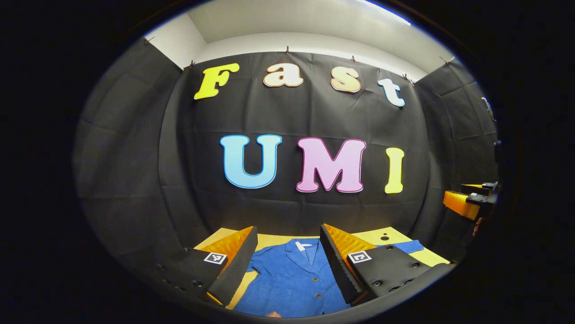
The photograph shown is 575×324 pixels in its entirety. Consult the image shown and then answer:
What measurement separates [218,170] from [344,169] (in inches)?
27.40

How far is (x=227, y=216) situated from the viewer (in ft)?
2.61

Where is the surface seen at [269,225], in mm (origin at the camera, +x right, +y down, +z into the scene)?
(-103, 401, 780)

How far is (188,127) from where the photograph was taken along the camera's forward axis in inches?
29.80

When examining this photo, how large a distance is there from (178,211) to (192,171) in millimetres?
355

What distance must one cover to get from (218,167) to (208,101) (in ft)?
1.62

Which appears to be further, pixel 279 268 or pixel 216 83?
pixel 216 83

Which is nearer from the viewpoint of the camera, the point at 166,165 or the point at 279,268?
the point at 279,268

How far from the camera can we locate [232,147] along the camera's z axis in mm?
750

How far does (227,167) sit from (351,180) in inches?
26.40

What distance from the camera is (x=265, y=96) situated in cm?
72.1

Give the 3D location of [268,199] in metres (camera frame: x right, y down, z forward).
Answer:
(-0.100, 0.206, 0.760)

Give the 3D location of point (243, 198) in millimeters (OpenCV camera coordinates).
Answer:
(-250, 209, 772)

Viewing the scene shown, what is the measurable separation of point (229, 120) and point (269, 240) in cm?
81.2

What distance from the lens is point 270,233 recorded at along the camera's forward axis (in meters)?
0.79

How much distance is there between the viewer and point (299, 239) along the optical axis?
712mm

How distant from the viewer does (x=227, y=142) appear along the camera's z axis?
2.462 feet

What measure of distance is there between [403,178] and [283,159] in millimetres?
714

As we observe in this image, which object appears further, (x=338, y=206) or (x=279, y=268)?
(x=338, y=206)

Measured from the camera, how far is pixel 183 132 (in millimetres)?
757

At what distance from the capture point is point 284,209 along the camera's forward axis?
0.76 metres
